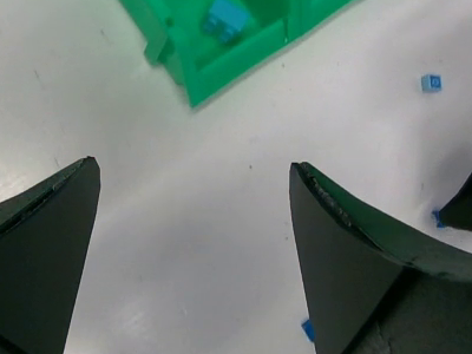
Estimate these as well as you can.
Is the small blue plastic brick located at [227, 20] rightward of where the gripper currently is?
Yes.

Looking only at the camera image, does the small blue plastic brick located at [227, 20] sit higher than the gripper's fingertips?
Yes.

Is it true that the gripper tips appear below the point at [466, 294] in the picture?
No.

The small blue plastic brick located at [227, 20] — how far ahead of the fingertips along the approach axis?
Roughly 22.5 centimeters.

